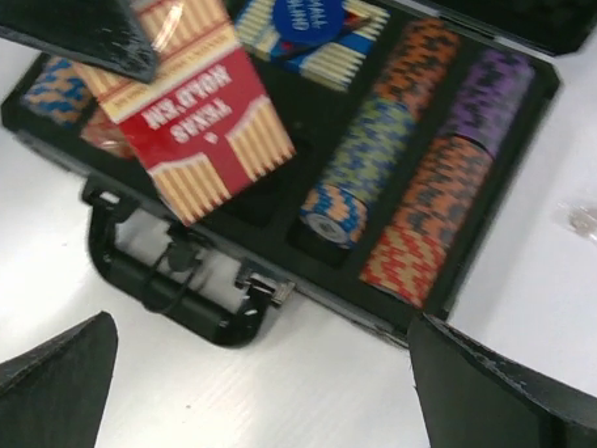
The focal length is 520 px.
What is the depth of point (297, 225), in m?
0.323
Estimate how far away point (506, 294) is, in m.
0.350
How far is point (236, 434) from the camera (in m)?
0.339
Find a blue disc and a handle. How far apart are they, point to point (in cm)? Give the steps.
Blue disc: at (309, 12), depth ~ 33.1 cm
Handle: at (169, 298), depth ~ 34.4 cm
Offset in the image plane ~ 20.8 cm
Depth offset = 34.4 - 33.1 = 1.3 cm
Straight-line distance = sqrt(offset in the image plane**2 + depth offset**2) = sqrt(20.8**2 + 1.3**2) = 20.8 cm
